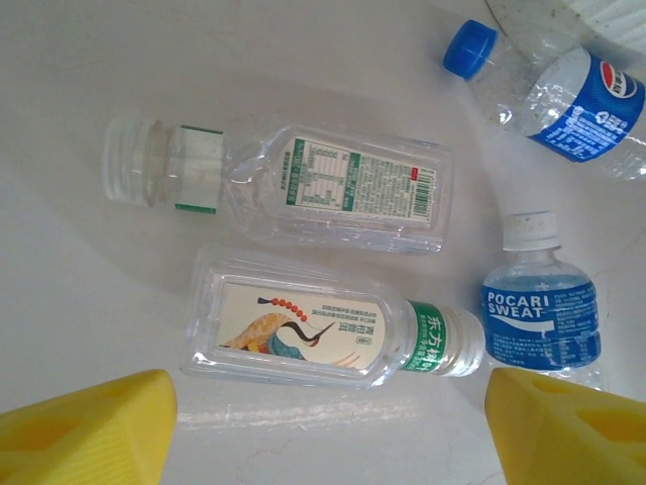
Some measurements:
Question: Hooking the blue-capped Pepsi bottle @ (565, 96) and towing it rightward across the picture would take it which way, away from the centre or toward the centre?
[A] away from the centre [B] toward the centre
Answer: [A] away from the centre

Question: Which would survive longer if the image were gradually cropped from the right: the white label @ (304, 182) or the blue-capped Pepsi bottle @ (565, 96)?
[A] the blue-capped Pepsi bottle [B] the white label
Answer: [B] the white label

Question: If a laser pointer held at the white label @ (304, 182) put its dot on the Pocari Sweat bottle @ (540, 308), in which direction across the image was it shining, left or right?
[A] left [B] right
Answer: [B] right

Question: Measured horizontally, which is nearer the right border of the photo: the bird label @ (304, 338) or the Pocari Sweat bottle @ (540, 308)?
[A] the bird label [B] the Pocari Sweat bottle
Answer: [B] the Pocari Sweat bottle

